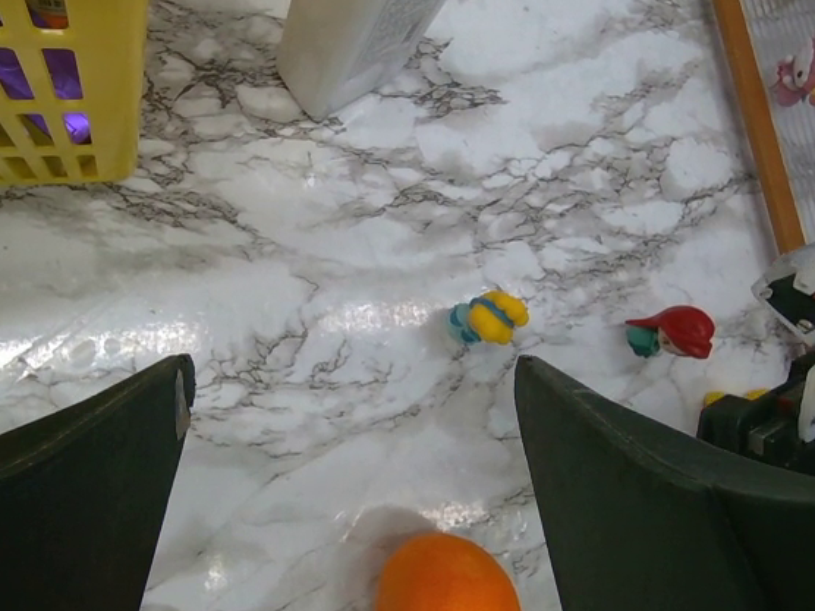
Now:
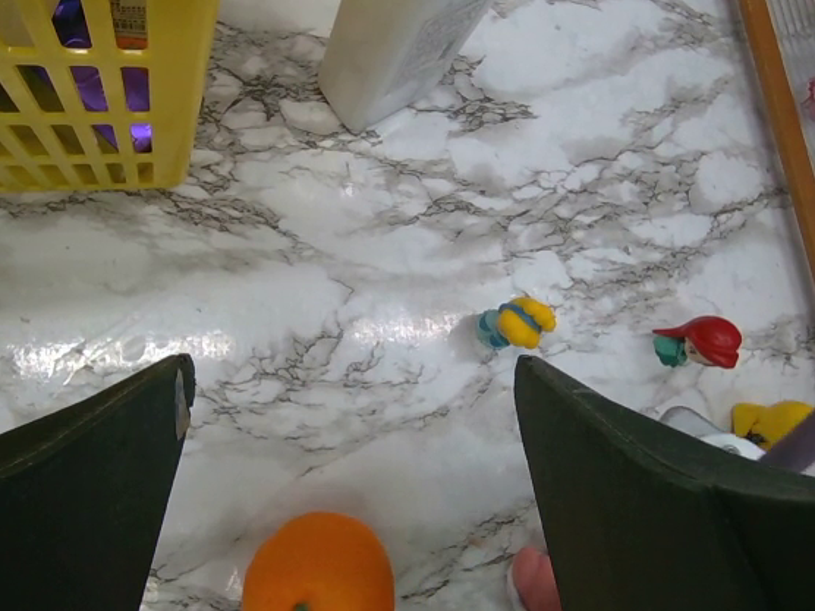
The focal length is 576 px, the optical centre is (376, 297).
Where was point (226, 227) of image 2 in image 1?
[180, 223]
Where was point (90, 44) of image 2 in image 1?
[0, 22]
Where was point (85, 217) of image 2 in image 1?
[25, 214]
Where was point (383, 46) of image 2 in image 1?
[343, 27]
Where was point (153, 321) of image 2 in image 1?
[102, 325]
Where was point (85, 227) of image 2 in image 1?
[25, 225]
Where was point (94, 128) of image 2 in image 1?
[21, 117]
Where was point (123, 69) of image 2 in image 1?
[45, 51]
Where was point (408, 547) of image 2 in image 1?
[380, 552]
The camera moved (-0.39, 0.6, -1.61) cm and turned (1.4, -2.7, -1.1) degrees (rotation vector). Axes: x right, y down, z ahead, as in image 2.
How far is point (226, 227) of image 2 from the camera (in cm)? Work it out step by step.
In image 1: (180, 223)
Lens distortion: small
Corrected for the turn = (180, 223) rotated by (-1.4, 2.7, 1.1) degrees = (212, 235)
Shift in x = 212 − 226 = -14 px
Pixels from centre = 212 − 376 = -164 px
Depth = (focal length × move right − pixels from centre × move ahead) ÷ shift = (576 × (-0.39) − (-164) × (-1.61)) ÷ (-14) = (-224.64 − 264.04) ÷ (-14) = -488.68 ÷ (-14) = 34.9 cm
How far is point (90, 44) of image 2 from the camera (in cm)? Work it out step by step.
In image 1: (0, 22)
Lens distortion: small
Corrected for the turn = (0, 22) rotated by (-1.4, 2.7, 1.1) degrees = (46, 40)
Shift in x = 46 − 90 = -44 px
Pixels from centre = 46 − 376 = -330 px
Depth = (focal length × move right − pixels from centre × move ahead) ÷ shift = (576 × (-0.39) − (-330) × (-1.61)) ÷ (-44) = (-224.64 − 531.3) ÷ (-44) = -755.94 ÷ (-44) = 17.2 cm
